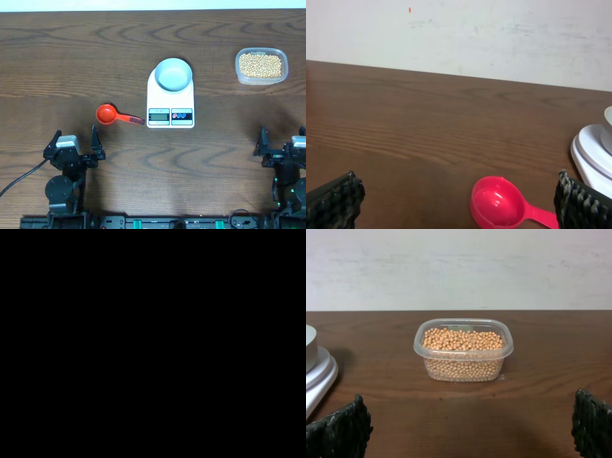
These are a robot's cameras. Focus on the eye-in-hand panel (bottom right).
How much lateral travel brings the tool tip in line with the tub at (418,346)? left 7.4 cm
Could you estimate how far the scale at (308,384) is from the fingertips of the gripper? 29.4 cm
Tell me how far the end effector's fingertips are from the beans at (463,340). 28.3 cm
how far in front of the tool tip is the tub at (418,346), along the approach 21.3 cm
